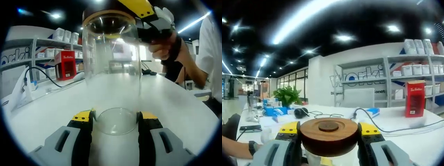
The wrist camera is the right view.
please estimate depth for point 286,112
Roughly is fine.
2 feet
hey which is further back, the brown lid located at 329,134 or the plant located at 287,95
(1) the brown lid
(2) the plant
2
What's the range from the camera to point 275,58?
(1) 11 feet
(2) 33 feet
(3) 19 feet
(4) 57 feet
1
